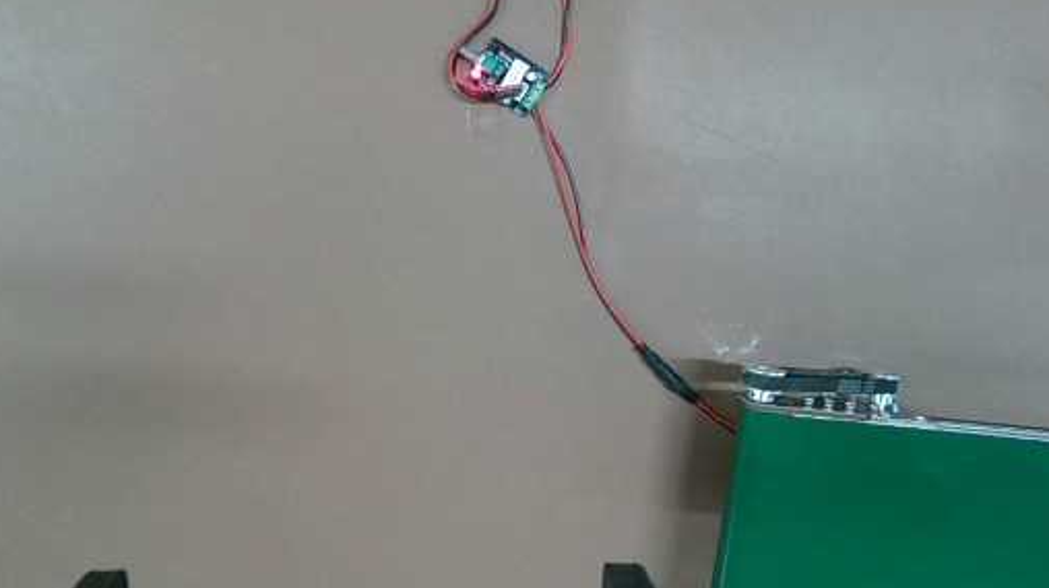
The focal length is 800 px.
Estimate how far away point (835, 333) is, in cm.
59.1
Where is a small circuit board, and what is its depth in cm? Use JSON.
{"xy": [500, 67], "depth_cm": 55.4}
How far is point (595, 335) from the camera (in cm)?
58.8
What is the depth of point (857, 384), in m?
0.552
